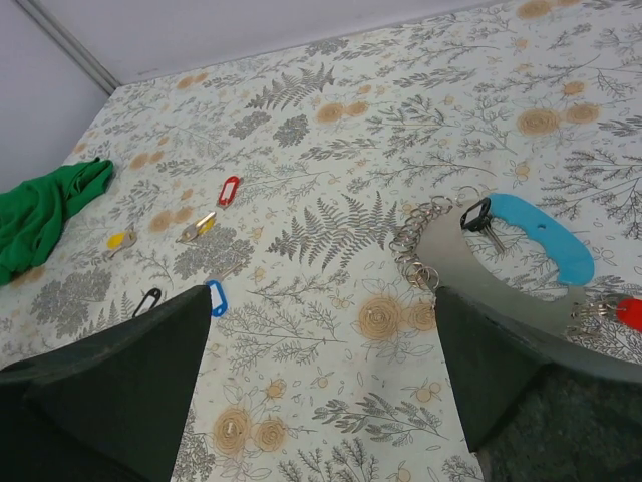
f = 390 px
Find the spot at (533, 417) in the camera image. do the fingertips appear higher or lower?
Higher
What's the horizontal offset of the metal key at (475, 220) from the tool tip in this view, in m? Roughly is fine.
0.14 metres to the right
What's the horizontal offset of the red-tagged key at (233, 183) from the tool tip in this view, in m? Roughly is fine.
0.13 metres to the left
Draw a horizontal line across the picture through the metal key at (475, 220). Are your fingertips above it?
No
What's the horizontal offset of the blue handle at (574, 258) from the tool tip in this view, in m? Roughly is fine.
0.21 metres to the right
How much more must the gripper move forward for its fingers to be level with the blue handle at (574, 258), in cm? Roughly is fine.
Approximately 12 centimetres
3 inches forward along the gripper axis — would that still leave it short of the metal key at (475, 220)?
Yes
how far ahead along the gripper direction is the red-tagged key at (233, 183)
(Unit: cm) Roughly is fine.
Approximately 33 centimetres
